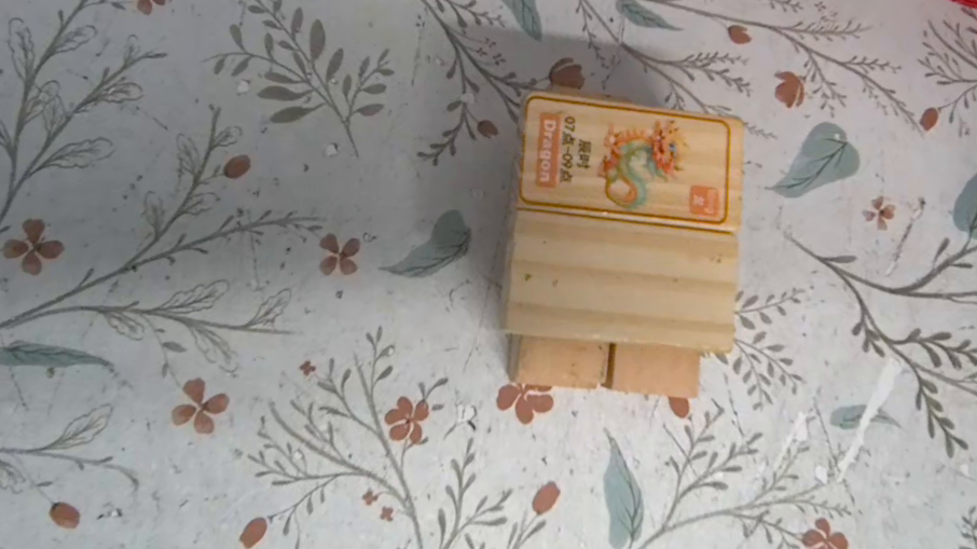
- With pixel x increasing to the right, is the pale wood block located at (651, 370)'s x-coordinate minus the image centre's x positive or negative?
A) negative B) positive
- B
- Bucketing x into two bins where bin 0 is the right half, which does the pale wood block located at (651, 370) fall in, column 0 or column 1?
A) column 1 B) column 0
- B
